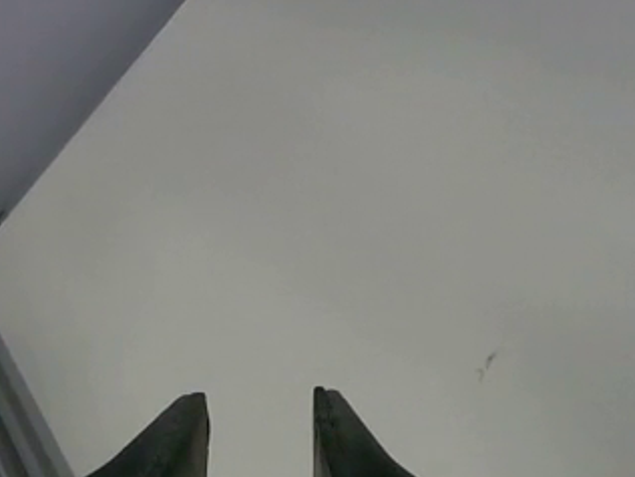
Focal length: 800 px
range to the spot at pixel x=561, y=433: 11.3in.
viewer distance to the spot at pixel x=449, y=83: 16.6in.
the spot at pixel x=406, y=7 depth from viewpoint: 18.8in.
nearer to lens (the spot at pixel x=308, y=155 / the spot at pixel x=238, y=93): The spot at pixel x=308, y=155.
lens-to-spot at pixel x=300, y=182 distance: 17.6in.
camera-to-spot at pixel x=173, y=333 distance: 17.3in.
